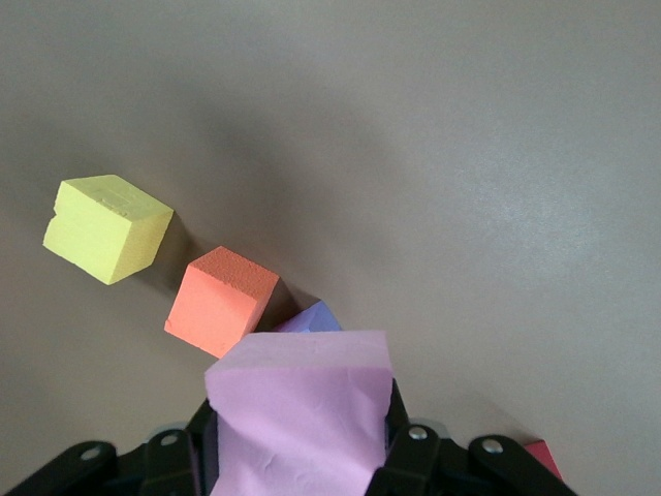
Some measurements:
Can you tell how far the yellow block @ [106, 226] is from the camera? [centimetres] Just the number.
29.8
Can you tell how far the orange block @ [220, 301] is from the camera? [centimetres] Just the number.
29.9
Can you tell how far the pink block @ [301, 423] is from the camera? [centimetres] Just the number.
13.0
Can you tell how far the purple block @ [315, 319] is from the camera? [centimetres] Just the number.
31.6
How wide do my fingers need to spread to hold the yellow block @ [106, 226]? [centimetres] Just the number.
8.7
